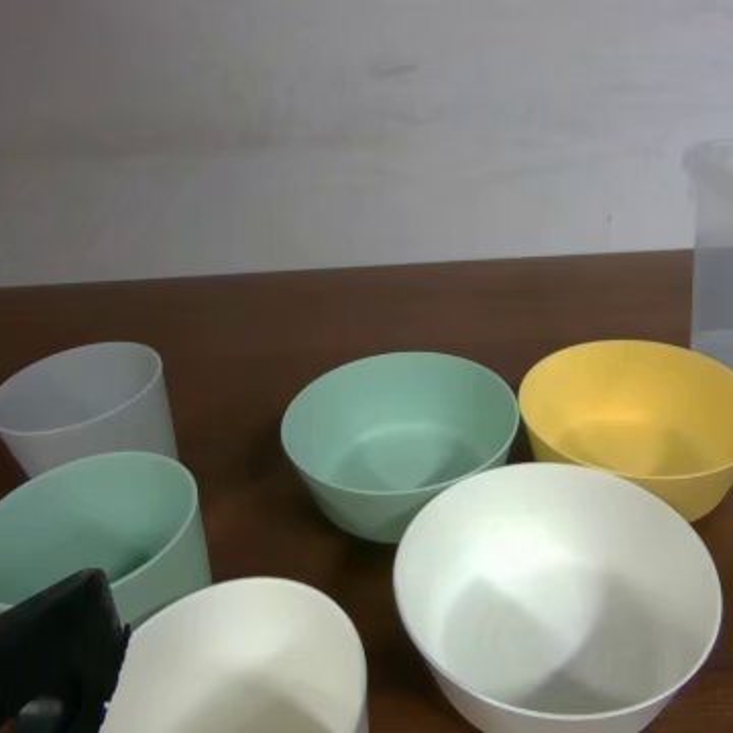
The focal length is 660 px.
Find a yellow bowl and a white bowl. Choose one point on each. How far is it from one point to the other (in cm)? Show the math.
Yellow bowl: at (640, 410), depth: about 38.9 cm
White bowl: at (558, 583), depth: about 28.4 cm
Difference in the image plane: about 9.5 cm
Depth difference = 38.9 - 28.4 = 10.5 cm
Total distance = sqrt(difference in the image plane^2 + depth difference^2) = sqrt(9.5^2 + 10.5^2) = 14.2 cm
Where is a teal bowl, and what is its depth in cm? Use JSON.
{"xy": [402, 424], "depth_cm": 39.3}
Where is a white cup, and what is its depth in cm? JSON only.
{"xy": [247, 662], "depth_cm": 24.0}
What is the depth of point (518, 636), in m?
0.27
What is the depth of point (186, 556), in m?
0.23
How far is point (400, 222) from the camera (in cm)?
60.1
